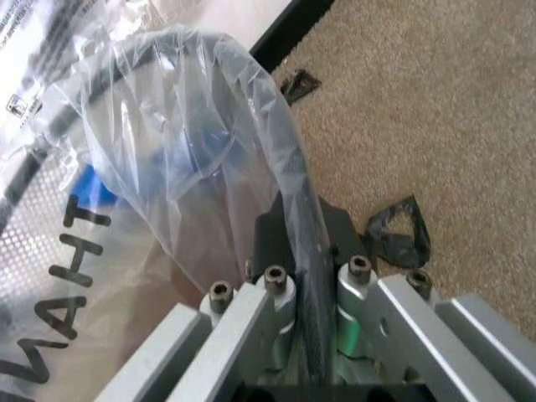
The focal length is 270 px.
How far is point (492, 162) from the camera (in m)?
0.27
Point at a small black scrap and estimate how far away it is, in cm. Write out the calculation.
Pixel: (300, 84)
Opposite edges: (292, 73), (305, 94)
Span in pixels = sqrt((305 - 292)**2 + (94 - 73)**2) = 25 px
True span ~ 3.8 cm
Distance = focal length * true span / span in pixels = 270 * 3.8 / 25 = 41.0 cm
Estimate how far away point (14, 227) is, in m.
0.18
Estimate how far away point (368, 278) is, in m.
0.09
